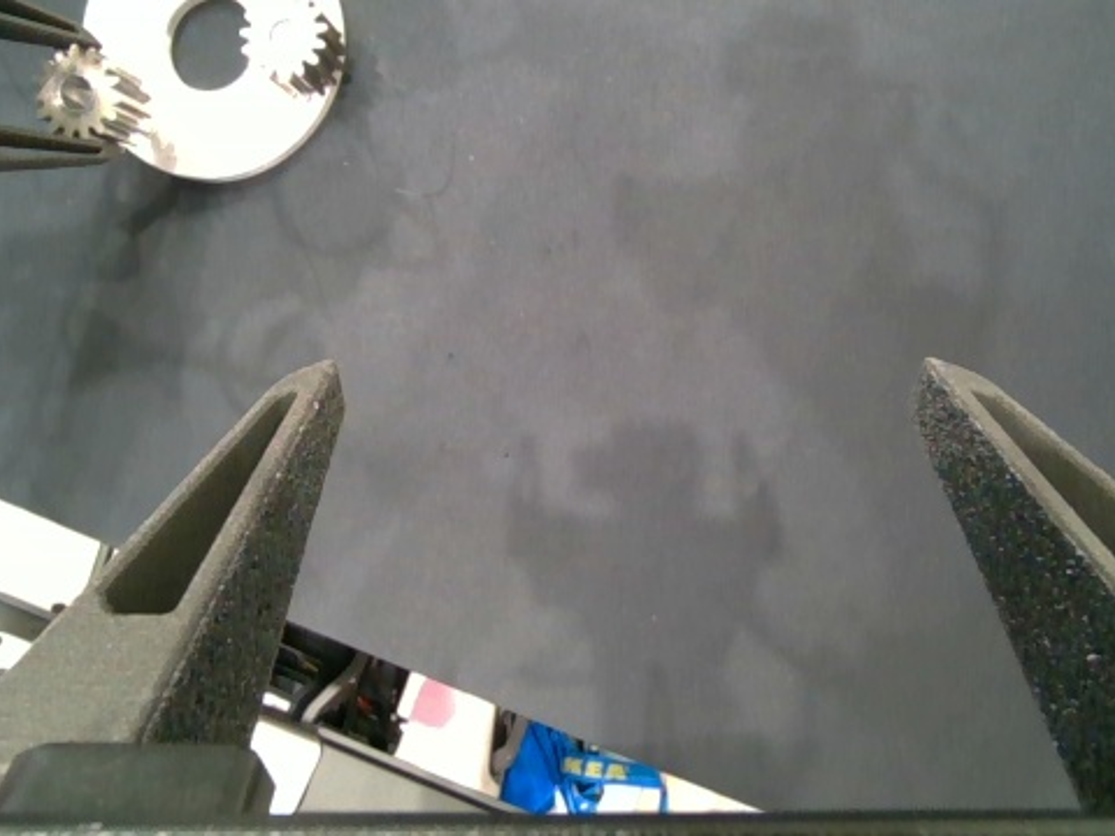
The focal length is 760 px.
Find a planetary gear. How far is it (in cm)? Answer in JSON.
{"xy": [91, 101], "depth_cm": 34.4}
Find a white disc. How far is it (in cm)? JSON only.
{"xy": [226, 131], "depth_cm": 38.0}
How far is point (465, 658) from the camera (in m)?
0.384
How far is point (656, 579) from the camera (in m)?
0.374
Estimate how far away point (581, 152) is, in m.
0.372
